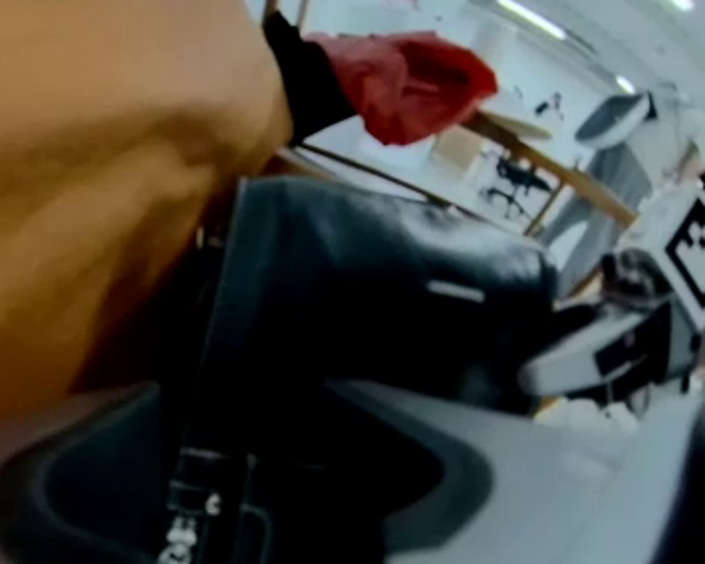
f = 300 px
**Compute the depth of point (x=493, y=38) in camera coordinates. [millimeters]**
About 400 mm from the camera.

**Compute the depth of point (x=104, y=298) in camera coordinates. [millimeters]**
About 99 mm from the camera.

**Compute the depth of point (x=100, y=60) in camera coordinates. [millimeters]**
About 63 mm from the camera.

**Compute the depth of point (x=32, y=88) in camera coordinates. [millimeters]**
About 43 mm from the camera.

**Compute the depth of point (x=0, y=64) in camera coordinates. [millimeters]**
About 32 mm from the camera.

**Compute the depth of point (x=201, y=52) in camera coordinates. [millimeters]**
About 114 mm from the camera.

